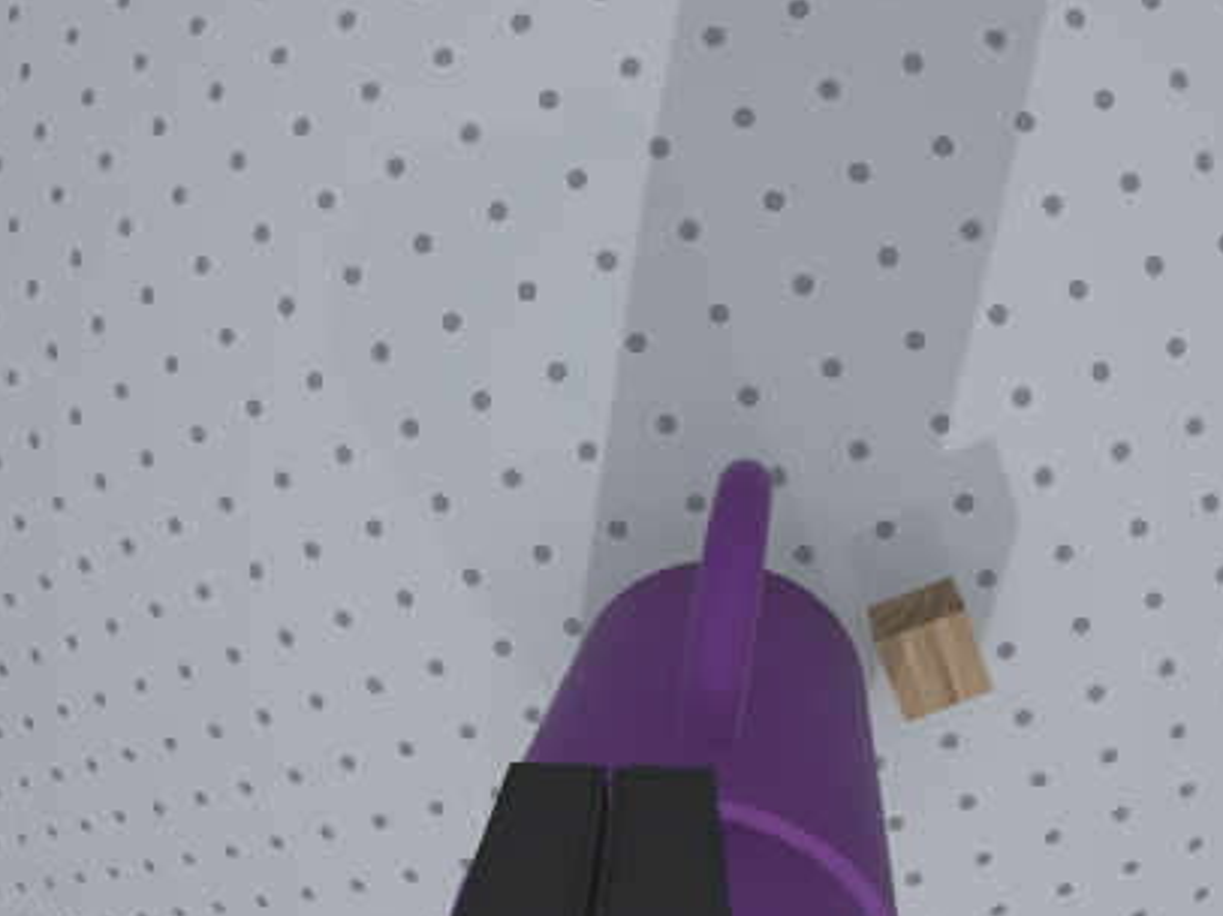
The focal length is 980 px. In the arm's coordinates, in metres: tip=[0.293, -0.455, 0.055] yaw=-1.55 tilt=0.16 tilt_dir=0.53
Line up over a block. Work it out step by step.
Block: at (929, 649)
Going straight down, the gripper lands at: (713, 499)
Gap right in the picture ≈ 0.049 m
Gap up in the picture ≈ -0.027 m
Picture right, in the arm's axes = (cos(yaw), sin(yaw)) = (cos(-1.55), sin(-1.55)) = (0.021, -1.000)
Picture up, in the arm's axes = (-sin(yaw), cos(yaw)) = (1.000, 0.021)
Move = gap right · picture right + gap up · picture up = 0.049 · (0.021, -1.000) + (-0.027) · (1.000, 0.021) = (-0.026, -0.050) m
New position = tip + move = (0.293, -0.455) + (-0.026, -0.050) = (0.267, -0.505) m
Length of the move = √((-0.026)² + (-0.050)²) = 0.056 m
Lined up before moving (within 0.02 m)? 0.056 ≥ 0.02, so no
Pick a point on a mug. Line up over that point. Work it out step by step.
Mug: at (760, 769)
Going straight down, the gripper lands at: (713, 499)
Gap right in the picture ≈ 0.014 m
Gap up in the picture ≈ -0.017 m
Picture right, in the arm's axes = (cos(yaw), sin(yaw)) = (cos(-1.55), sin(-1.55)) = (0.021, -1.000)
Picture up, in the arm's axes = (-sin(yaw), cos(yaw)) = (1.000, 0.021)
Move = gap right · picture right + gap up · picture up = 0.014 · (0.021, -1.000) + (-0.017) · (1.000, 0.021) = (-0.017, -0.014) m
New position = tip + move = (0.293, -0.455) + (-0.017, -0.014) = (0.276, -0.469) m
Length of the move = √((-0.017)² + (-0.014)²) = 0.022 m
Lined up before moving (within 0.02 m)? 0.022 ≥ 0.02, so no
